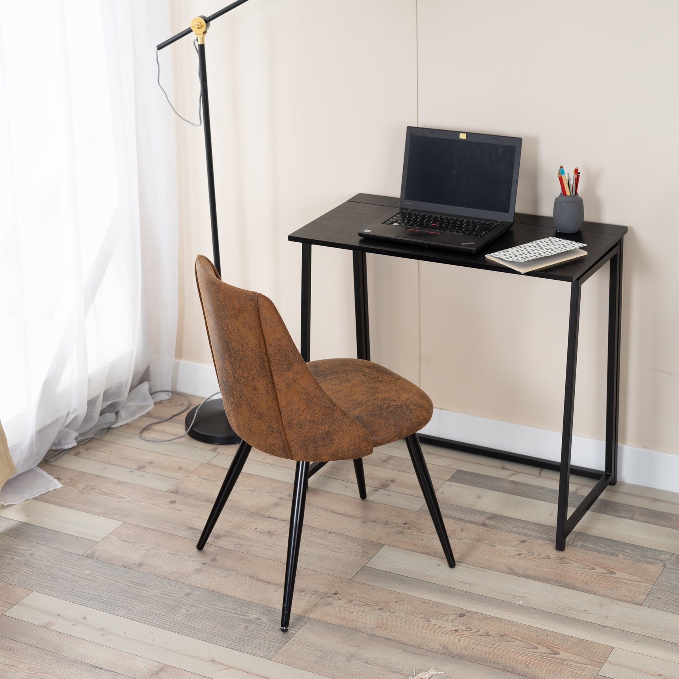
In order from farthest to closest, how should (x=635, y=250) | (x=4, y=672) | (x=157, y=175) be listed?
(x=157, y=175) → (x=635, y=250) → (x=4, y=672)

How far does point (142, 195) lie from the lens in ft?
9.50

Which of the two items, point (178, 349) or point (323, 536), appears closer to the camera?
point (323, 536)

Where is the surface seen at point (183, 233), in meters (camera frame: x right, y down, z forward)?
(-0.53, -0.36, 3.04)

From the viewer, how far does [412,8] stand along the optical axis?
2.41 metres

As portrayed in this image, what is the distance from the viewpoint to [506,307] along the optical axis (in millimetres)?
2559

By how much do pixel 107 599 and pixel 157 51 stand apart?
1.62m

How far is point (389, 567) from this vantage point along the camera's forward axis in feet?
7.23

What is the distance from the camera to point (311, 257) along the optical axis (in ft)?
8.54

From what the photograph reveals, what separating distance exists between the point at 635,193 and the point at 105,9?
1.59 metres

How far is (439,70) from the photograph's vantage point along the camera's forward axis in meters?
2.43

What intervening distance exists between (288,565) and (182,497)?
658 mm

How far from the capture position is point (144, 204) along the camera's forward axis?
2902 mm

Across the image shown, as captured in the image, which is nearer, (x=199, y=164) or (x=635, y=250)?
(x=635, y=250)

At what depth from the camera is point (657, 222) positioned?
89.8 inches

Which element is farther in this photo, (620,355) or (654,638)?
(620,355)

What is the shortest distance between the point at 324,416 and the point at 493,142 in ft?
3.05

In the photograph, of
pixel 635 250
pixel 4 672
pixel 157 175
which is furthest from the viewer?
pixel 157 175

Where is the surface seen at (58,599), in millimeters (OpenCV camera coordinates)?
(-673, 624, 2135)

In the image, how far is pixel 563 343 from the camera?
2.50 m

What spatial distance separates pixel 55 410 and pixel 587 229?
5.38 ft

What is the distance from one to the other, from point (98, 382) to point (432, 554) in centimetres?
124

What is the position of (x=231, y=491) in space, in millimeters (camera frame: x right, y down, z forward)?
(-290, 409, 2387)
